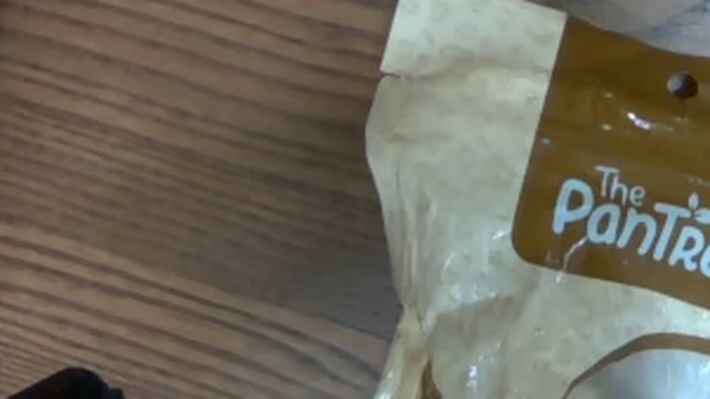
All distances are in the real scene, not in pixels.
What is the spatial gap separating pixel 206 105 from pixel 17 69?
63mm

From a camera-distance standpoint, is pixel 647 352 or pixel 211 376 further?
pixel 211 376

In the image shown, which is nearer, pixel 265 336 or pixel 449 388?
pixel 449 388

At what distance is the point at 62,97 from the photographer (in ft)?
0.831

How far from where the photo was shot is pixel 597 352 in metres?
0.182

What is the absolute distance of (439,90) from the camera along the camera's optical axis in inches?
7.48

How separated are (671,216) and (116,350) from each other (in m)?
0.181

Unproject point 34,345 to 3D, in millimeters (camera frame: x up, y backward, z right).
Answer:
(-47, -274, -103)

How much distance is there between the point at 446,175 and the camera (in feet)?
0.607

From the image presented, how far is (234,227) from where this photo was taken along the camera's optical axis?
24.5 centimetres

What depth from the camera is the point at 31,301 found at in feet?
0.890

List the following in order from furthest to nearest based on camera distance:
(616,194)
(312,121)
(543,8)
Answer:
(312,121) > (543,8) > (616,194)

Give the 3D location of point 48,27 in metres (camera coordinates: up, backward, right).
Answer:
(0.054, -0.250, -0.093)

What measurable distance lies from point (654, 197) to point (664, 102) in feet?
0.083

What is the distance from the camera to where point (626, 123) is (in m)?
0.178

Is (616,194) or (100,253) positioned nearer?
(616,194)

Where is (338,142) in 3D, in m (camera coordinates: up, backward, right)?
(0.017, -0.229, -0.004)

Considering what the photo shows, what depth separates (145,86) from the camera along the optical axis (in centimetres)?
24.4

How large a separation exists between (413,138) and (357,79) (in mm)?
42

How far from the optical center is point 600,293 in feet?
0.581

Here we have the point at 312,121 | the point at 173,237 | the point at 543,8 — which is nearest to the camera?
the point at 543,8

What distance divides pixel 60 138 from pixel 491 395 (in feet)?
0.519

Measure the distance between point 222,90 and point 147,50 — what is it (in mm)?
27
